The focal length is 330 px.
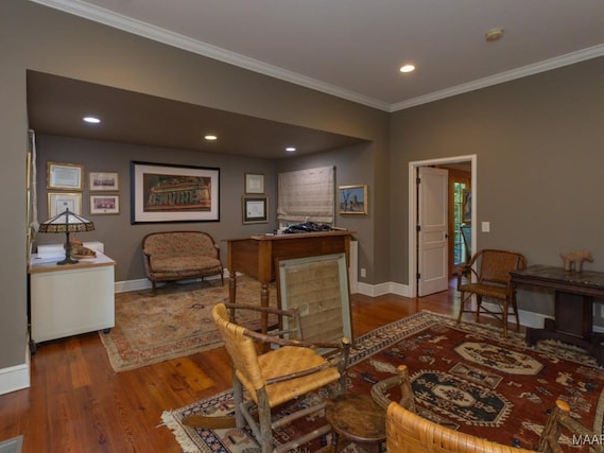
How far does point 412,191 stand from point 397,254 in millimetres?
997

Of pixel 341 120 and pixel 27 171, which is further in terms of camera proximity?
pixel 341 120

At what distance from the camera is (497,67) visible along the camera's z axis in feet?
12.2

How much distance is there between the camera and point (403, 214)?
504cm

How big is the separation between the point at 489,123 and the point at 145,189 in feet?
17.2

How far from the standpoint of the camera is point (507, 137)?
393cm

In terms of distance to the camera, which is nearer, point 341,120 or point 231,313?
point 231,313

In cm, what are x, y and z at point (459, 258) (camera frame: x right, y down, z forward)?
(350, 71, 731)

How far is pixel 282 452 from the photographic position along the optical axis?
1.59m

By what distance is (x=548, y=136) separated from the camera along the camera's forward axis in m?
3.63

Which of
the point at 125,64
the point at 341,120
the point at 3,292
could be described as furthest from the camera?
the point at 341,120

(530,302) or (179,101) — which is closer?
(179,101)

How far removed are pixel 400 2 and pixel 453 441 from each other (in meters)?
2.87

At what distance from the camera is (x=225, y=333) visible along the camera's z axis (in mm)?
1546

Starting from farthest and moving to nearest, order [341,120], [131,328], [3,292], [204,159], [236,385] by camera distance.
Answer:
[204,159]
[341,120]
[131,328]
[3,292]
[236,385]

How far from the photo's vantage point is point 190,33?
9.63 ft

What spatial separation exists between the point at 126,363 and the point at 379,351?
226cm

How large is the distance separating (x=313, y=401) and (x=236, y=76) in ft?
10.1

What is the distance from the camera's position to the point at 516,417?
6.95 feet

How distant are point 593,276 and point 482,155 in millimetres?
1799

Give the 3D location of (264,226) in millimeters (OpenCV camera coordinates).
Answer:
(-798, 0, 7046)

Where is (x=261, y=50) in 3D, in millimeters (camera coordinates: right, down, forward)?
(-401, -1750, 3257)

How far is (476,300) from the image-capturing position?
4.17 m
